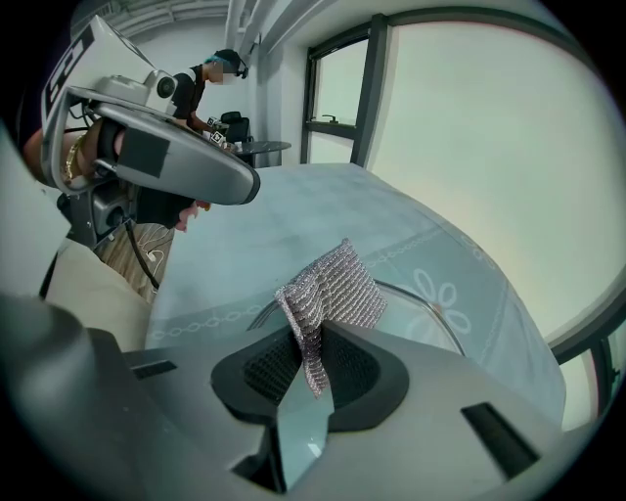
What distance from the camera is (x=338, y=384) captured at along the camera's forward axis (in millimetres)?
80

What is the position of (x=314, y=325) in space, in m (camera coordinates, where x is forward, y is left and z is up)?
(0.096, -0.002, -0.053)

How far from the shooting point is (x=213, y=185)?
0.07 meters

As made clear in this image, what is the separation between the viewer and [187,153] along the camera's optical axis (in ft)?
0.16

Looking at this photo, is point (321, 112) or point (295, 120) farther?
point (295, 120)

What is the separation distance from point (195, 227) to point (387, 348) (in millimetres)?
372

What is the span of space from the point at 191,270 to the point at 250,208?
0.634ft

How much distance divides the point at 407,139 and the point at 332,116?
0.82 m

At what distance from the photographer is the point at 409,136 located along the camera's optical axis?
65.3cm

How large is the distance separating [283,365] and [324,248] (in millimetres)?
201

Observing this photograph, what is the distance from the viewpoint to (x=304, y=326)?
0.09m

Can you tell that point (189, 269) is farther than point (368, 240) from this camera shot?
No

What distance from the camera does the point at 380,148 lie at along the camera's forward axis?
86.1 cm

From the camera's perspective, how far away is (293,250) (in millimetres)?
251

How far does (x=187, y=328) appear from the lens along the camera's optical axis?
14.0cm

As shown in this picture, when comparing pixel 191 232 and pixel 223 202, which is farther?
pixel 191 232

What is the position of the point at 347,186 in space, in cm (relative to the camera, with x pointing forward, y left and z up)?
(47.6, -12.4, 21.4)
